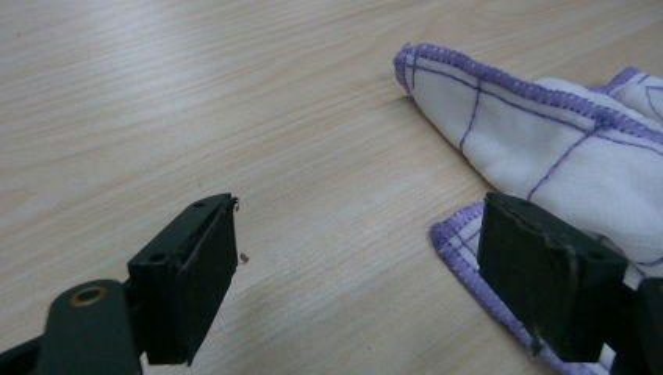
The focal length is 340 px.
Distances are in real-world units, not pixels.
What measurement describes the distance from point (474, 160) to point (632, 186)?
0.187 feet

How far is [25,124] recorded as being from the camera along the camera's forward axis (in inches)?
6.12

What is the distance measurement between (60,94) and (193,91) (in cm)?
6.4

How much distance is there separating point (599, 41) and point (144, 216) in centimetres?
28.7

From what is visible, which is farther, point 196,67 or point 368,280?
point 196,67

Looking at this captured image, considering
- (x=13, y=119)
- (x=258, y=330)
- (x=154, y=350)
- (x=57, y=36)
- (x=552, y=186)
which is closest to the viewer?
(x=154, y=350)

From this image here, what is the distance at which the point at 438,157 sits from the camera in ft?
0.527

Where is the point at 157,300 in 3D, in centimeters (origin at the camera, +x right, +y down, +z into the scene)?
(-3.3, 2.1, 6.4)

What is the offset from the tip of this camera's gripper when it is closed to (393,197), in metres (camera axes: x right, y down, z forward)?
(0.017, -0.003, 0.033)

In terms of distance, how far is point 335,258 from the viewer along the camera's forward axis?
0.426 feet

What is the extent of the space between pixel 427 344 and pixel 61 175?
0.526ft

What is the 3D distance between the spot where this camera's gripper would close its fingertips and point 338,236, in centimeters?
2.5

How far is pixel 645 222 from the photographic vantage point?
4.65 inches

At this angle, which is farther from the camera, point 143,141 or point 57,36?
point 57,36

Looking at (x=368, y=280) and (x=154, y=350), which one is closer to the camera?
(x=154, y=350)

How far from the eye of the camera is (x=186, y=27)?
0.668 feet

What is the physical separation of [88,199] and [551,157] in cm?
19.0

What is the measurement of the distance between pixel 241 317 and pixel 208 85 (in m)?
0.121

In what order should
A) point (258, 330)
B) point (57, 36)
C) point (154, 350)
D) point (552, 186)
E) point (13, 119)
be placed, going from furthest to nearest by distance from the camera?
1. point (57, 36)
2. point (13, 119)
3. point (552, 186)
4. point (258, 330)
5. point (154, 350)

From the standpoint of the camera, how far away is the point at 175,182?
0.472 feet

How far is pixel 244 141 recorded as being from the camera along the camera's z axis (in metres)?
0.159

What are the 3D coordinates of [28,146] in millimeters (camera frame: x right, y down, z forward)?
(-134, -19, 149)

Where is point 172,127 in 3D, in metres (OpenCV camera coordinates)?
(-0.075, -0.029, 0.160)

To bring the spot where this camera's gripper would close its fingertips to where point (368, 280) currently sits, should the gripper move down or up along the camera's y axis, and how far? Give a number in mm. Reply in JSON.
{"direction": "down", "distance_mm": 27}

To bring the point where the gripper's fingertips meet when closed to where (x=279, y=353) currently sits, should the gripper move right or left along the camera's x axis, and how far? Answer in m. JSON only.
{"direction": "left", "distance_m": 0.027}

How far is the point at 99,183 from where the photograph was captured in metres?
0.141

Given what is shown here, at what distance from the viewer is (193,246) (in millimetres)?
73
